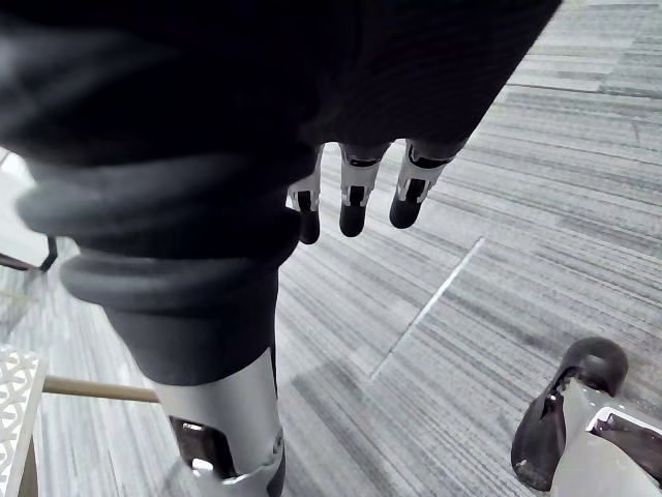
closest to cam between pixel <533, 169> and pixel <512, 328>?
pixel <512, 328>
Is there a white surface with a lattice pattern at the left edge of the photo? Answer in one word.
Yes
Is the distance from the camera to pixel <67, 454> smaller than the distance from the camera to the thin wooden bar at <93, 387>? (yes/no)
No
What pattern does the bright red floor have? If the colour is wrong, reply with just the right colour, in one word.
Grey
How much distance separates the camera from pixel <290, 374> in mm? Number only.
638
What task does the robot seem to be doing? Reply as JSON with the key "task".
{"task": "unclear; the hand is held over the floor and no object is seen being handled"}
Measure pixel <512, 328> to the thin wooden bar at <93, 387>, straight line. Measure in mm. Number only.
632
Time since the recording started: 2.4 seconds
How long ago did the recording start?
The recording started 2.4 seconds ago.
